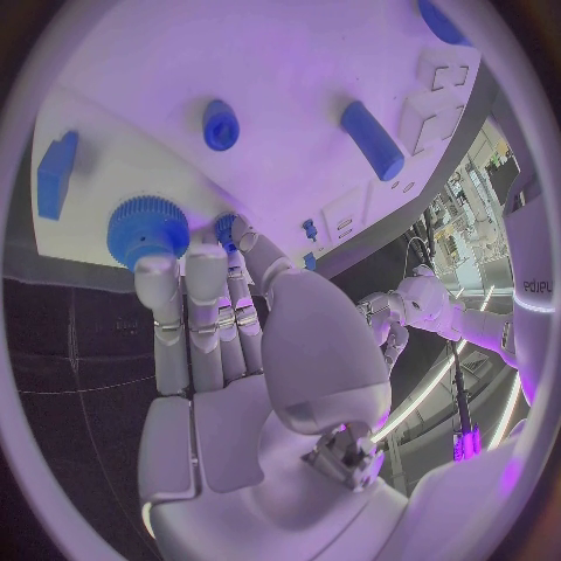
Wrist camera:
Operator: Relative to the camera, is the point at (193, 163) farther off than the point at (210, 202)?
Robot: no
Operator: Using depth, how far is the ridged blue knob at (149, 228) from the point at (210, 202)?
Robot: about 4.6 cm
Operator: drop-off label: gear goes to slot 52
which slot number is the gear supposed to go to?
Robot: the gear should go to slot 52.
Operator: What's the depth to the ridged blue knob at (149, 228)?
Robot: about 7.7 cm
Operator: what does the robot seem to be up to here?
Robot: handling blue gears on a board
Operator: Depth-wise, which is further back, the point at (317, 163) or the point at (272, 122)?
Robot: the point at (317, 163)
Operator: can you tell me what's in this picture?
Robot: a fisheye view from a robot's wrist shows its pale jointed hand reaching toward blue gears and other blue parts on a white board, with another robot hand off to the right.
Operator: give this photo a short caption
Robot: robot hand reaching for blue gears
